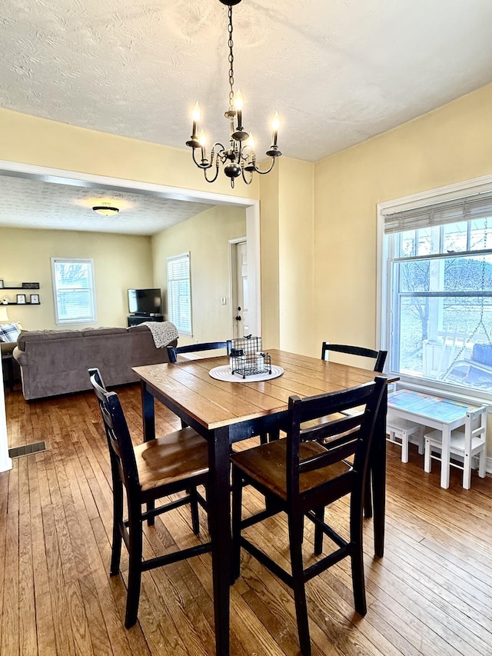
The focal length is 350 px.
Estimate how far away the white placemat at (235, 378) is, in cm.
182.6
